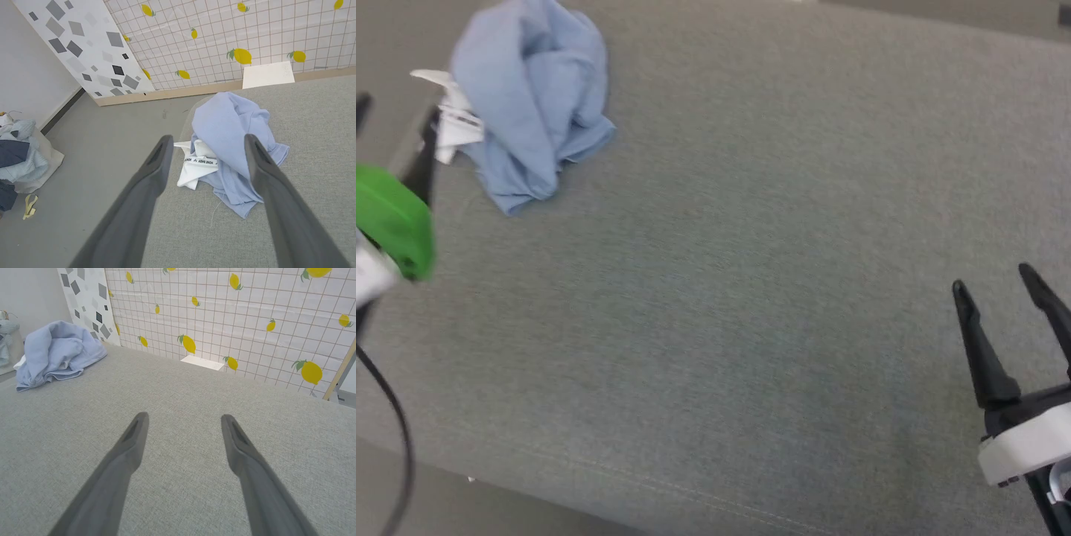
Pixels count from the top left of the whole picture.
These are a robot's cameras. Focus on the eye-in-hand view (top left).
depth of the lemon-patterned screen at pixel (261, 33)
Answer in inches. Maybe 28.9 in.
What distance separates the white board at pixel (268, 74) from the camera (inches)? It's about 30.4 in away.
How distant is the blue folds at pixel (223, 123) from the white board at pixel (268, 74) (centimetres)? Looks like 67.0 cm.
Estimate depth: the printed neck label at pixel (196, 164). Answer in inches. That's 12.1 in.
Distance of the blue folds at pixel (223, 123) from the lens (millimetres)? Around 259 mm.
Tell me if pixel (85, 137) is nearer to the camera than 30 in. No.
